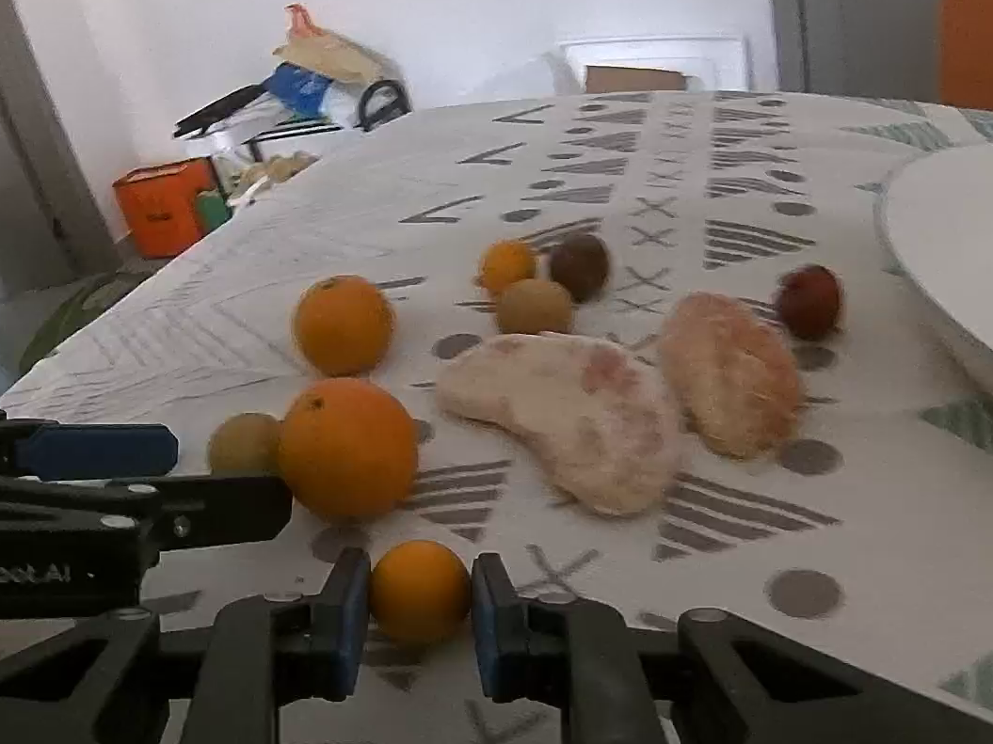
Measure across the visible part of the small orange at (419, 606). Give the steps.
Real span ≈ 2.2 cm
Endpoints: (419, 540), (419, 651)
Span in pixels = 651 − 540 = 111 px
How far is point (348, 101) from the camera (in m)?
1.71
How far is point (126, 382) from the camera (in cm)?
30.6
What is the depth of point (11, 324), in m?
2.44
